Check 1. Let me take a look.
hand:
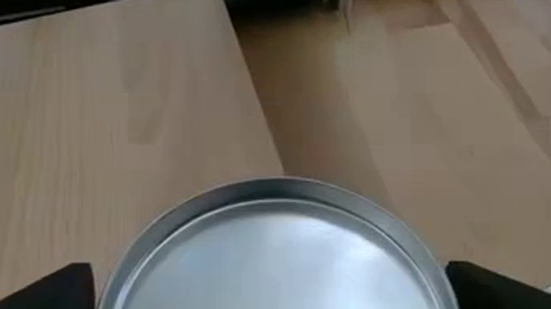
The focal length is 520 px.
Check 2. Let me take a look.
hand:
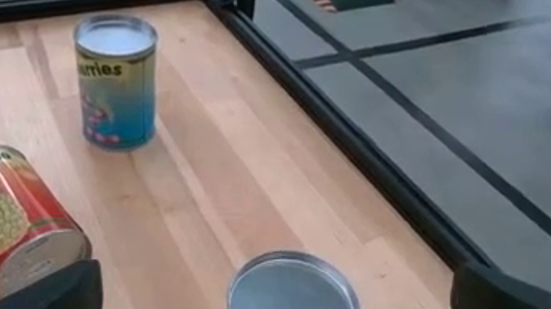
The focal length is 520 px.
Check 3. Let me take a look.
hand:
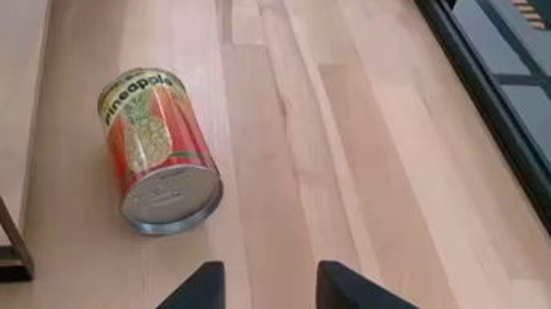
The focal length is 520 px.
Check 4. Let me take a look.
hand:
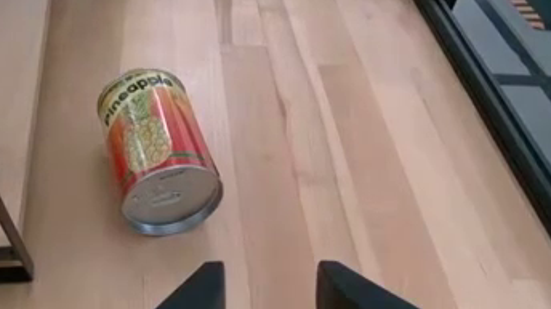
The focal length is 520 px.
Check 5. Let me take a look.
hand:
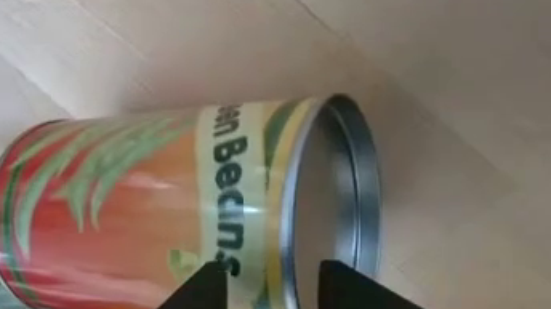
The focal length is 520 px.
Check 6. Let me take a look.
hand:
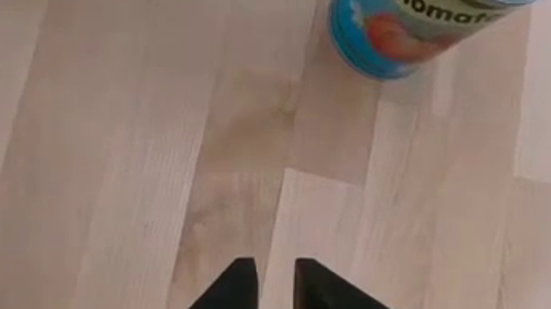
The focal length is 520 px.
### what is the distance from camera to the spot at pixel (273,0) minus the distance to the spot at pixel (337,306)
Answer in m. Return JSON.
{"estimate_m": 0.219}

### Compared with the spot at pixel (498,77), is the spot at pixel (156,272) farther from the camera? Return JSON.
{"estimate": false}

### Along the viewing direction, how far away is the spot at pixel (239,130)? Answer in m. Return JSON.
{"estimate_m": 0.280}

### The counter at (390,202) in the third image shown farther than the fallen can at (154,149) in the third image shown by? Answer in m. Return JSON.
{"estimate_m": 0.092}

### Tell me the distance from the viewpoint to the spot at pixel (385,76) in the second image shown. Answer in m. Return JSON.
{"estimate_m": 2.381}

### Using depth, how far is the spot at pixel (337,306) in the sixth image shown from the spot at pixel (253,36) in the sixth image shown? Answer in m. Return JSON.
{"estimate_m": 0.231}

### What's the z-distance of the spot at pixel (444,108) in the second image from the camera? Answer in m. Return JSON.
{"estimate_m": 2.260}

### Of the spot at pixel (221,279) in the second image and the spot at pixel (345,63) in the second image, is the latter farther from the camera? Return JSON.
{"estimate": true}

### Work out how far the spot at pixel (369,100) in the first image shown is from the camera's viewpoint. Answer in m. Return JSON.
{"estimate_m": 0.344}

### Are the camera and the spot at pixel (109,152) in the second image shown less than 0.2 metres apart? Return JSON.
{"estimate": false}

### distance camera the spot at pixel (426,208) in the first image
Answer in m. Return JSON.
{"estimate_m": 0.283}

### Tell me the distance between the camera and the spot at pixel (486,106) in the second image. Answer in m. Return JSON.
{"estimate_m": 2.326}

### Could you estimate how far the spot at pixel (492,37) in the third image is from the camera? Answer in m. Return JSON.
{"estimate_m": 2.444}

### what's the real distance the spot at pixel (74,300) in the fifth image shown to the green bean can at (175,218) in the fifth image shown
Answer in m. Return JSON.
{"estimate_m": 0.044}

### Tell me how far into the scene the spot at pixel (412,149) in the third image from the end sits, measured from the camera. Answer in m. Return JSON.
{"estimate_m": 0.457}

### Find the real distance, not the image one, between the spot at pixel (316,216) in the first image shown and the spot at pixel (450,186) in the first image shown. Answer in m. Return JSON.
{"estimate_m": 0.213}

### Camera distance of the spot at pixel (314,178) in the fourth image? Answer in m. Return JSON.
{"estimate_m": 0.412}

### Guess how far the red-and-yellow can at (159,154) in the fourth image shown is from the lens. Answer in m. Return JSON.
{"estimate_m": 0.313}

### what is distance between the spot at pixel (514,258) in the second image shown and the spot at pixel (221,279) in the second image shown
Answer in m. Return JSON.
{"estimate_m": 1.512}

